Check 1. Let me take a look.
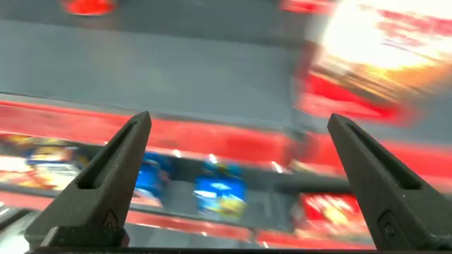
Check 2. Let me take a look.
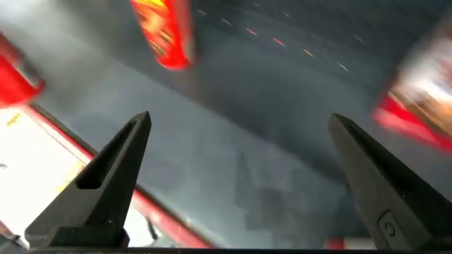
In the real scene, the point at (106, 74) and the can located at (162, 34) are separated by 4.8 in, point to point.
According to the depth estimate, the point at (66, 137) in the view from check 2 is 13.1 in from the camera.
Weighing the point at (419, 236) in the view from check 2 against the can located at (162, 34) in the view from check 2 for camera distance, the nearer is the point at (419, 236) in the view from check 2.
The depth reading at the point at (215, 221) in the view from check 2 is 10.7 in.
